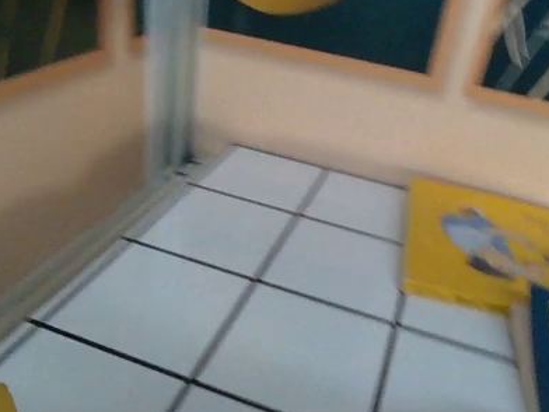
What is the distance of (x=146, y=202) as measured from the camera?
48.0 cm

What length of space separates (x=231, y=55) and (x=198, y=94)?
5.7 cm

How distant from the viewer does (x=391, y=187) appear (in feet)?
1.750

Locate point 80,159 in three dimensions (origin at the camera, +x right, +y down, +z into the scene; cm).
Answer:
(-15.7, -3.8, 45.1)

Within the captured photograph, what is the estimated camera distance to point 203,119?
1.888 ft

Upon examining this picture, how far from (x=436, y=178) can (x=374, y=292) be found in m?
0.176

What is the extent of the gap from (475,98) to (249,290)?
0.263 m

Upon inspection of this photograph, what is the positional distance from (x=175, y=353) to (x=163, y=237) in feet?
0.393

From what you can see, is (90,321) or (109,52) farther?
(109,52)

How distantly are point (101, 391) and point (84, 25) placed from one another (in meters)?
0.274

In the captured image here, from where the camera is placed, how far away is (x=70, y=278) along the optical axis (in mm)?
368

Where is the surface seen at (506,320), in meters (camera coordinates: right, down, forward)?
(0.161, 0.079, 0.380)

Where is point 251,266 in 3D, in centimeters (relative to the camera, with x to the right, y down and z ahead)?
(-1.6, 4.4, 40.0)

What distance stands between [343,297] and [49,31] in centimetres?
27.7

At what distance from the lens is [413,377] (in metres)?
0.325

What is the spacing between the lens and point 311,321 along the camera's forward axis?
0.356m

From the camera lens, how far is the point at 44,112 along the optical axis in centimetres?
40.0

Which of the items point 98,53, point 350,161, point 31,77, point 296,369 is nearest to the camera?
point 296,369

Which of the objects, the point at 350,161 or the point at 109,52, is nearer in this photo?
the point at 109,52

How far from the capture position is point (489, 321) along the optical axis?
0.376 meters

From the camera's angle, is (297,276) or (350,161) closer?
(297,276)

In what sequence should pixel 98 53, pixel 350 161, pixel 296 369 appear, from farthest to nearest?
pixel 350 161 > pixel 98 53 > pixel 296 369

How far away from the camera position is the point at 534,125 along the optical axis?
470 millimetres
